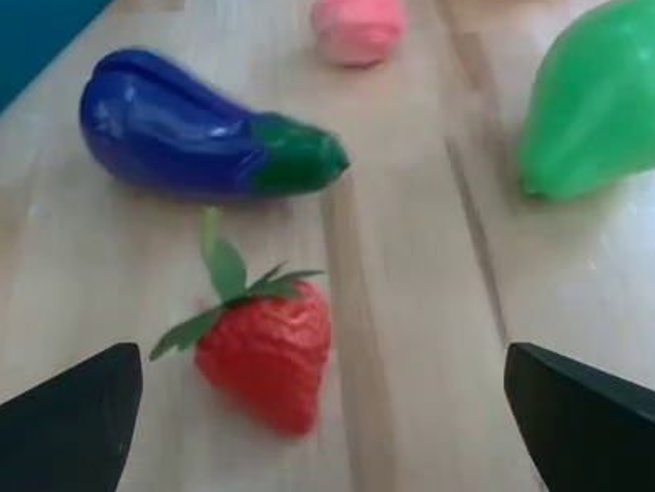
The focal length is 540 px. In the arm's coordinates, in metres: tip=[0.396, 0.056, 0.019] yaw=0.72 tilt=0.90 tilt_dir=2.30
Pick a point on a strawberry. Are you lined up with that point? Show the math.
Strawberry: pixel (265, 351)
Going straight down, the gripper lands at: (332, 406)
Gap right in the picture ≈ -0.015 m
Gap up in the picture ≈ 0.004 m
Picture right, in the arm's axes = (cos(yaw), sin(yaw)) = (cos(0.72), sin(0.72)) = (0.752, 0.659)
Picture up, in the arm's axes = (-sin(yaw), cos(yaw)) = (-0.659, 0.752)
Move = gap right × picture right + gap up × picture up = -0.015 × (0.752, 0.659) + 0.004 × (-0.659, 0.752) = (-0.014, -0.007) m
New position = tip + move = (0.396, 0.056) + (-0.014, -0.007) = (0.382, 0.049) m
Distance to move = √((-0.014)² + (-0.007)²) = 0.016 m
Lined up (within 0.02 m)? 0.016 < 0.02, so yes
